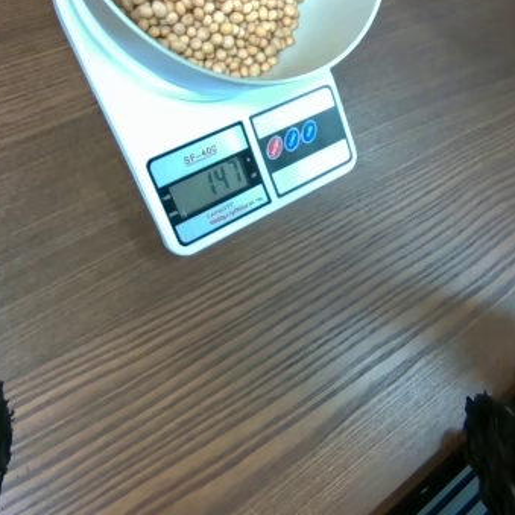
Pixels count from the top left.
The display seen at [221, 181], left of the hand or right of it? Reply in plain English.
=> Relative to the end effector, the display seen at [221, 181] falls on the left.
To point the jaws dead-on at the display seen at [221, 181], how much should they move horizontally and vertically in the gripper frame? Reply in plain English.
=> The sideways and vertical offset from the gripper's axis to the display seen at [221, 181] is 18 millimeters left and 27 millimeters down.
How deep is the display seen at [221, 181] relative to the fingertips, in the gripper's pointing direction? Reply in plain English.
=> The approach-axis offset between the TCP and the display seen at [221, 181] is 216 millimeters.
